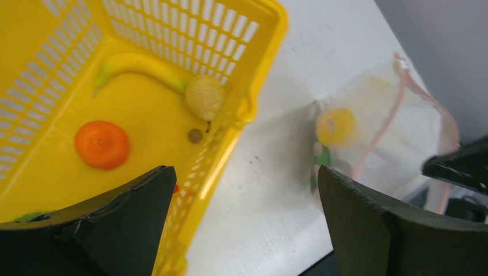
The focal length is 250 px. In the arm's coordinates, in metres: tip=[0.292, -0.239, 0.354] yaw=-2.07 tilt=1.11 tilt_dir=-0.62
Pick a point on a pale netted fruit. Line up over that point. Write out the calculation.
Pale netted fruit: at (205, 96)
Spot straight below the gripper: (219, 181)
Offset right in the picture: about -0.011 m
Offset up in the picture: about 0.148 m
Picture right, in the arm's axes = (cos(yaw), sin(yaw)) = (cos(-2.07), sin(-2.07)) = (-0.479, -0.878)
Picture up, in the arm's axes = (-sin(yaw), cos(yaw)) = (0.878, -0.479)
Move = offset right * picture right + offset up * picture up = -0.011 * (-0.479, -0.878) + 0.148 * (0.878, -0.479) = (0.135, -0.061) m
Goal = tip + move = (0.292, -0.239) + (0.135, -0.061) = (0.427, -0.300) m
Distance to move = sqrt(0.135^2 + (-0.061)^2) = 0.148 m
Lined up before moving (within 0.02 m)? 0.148 >= 0.02, so no
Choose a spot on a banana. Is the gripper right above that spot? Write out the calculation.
Banana: at (141, 66)
Spot straight below the gripper: (219, 181)
Offset right in the picture: about -0.125 m
Offset up in the picture: about 0.213 m
Picture right, in the arm's axes = (cos(yaw), sin(yaw)) = (cos(-2.07), sin(-2.07)) = (-0.479, -0.878)
Picture up, in the arm's axes = (-sin(yaw), cos(yaw)) = (0.878, -0.479)
Move = offset right * picture right + offset up * picture up = -0.125 * (-0.479, -0.878) + 0.213 * (0.878, -0.479) = (0.247, 0.008) m
Goal = tip + move = (0.292, -0.239) + (0.247, 0.008) = (0.539, -0.231) m
Distance to move = sqrt(0.247^2 + 0.008^2) = 0.247 m
Lined up (within 0.02 m)? 0.247 >= 0.02, so no
